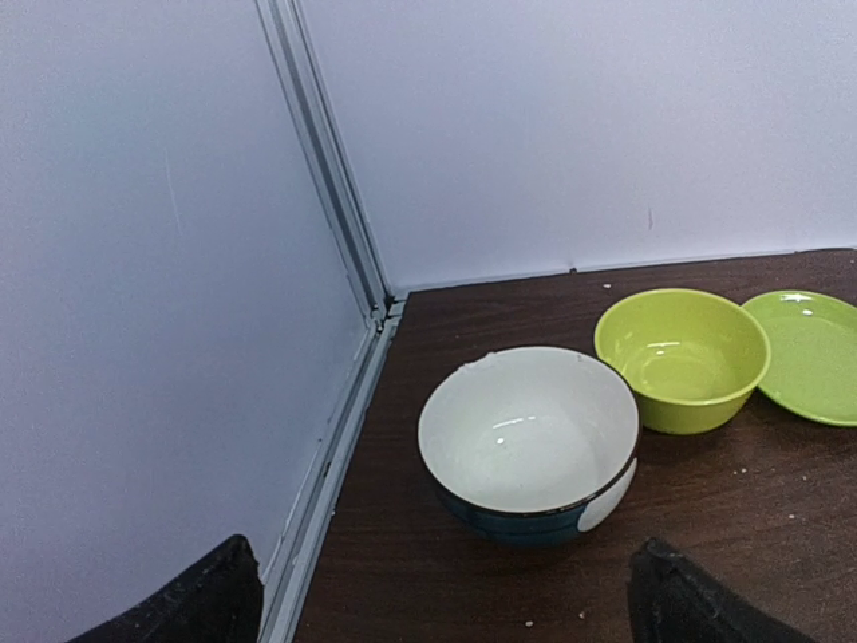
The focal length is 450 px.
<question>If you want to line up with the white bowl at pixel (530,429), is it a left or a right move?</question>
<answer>right</answer>
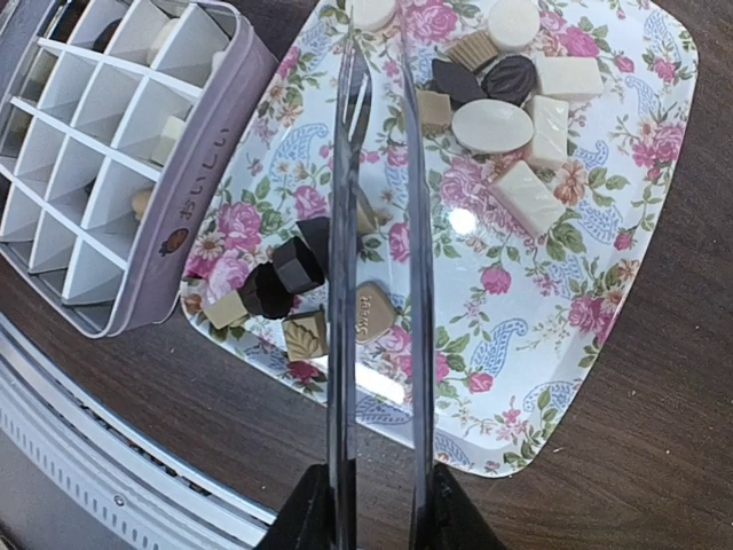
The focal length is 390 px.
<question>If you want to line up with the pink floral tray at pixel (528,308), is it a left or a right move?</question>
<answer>right</answer>
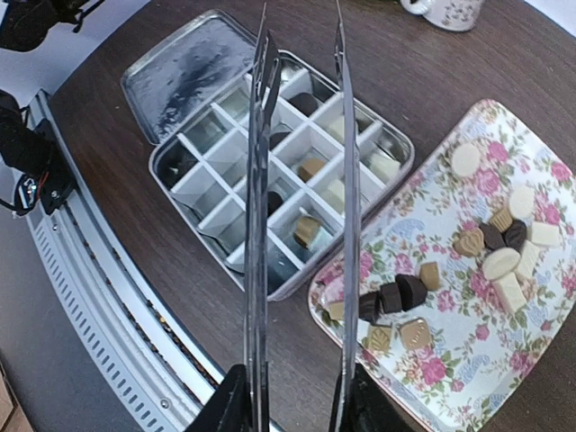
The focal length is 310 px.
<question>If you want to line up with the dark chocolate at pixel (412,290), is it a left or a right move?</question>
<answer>right</answer>
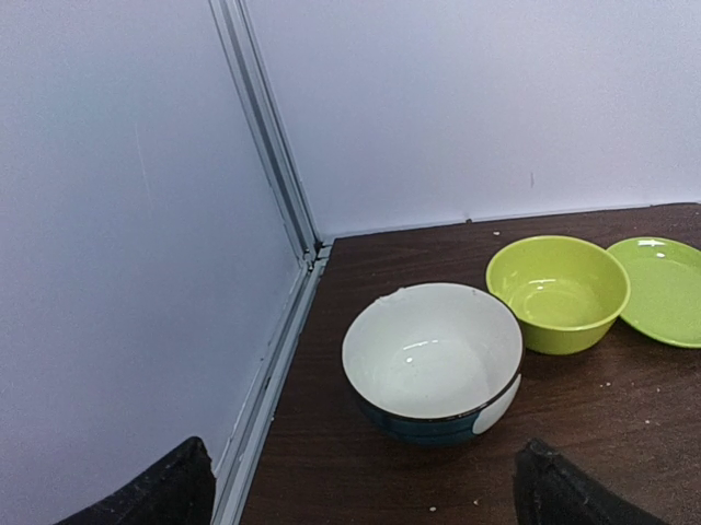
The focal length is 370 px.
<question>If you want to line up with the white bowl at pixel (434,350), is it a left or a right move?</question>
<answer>right</answer>
